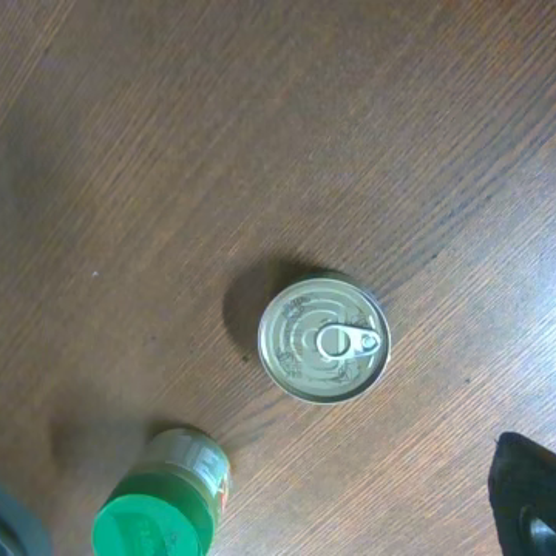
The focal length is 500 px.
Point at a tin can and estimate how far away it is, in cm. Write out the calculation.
Pixel: (323, 339)
Opposite edges: (278, 294), (370, 385)
Size in the image = sqrt((370 - 278)^2 + (385 - 294)^2) = 129 px
Real size: about 7.5 cm
Depth = focal length * real size / size in the image = 500 * 7.5 / 129 = 29.1 cm
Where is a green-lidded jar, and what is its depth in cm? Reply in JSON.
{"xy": [158, 516], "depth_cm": 27.3}
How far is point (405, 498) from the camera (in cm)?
33.0
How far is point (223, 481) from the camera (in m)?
0.330
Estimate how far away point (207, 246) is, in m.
0.328
